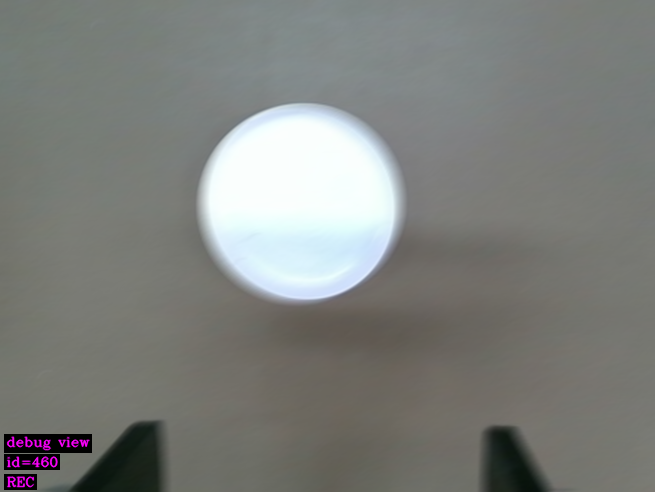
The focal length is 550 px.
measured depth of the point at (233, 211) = 0.53 m
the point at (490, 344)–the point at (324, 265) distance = 0.19 m
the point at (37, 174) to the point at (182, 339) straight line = 0.21 m
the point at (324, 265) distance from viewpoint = 0.54 m
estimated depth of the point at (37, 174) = 0.54 m
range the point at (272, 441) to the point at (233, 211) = 0.25 m
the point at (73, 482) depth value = 0.60 m
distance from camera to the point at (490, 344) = 0.55 m
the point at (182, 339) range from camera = 0.57 m
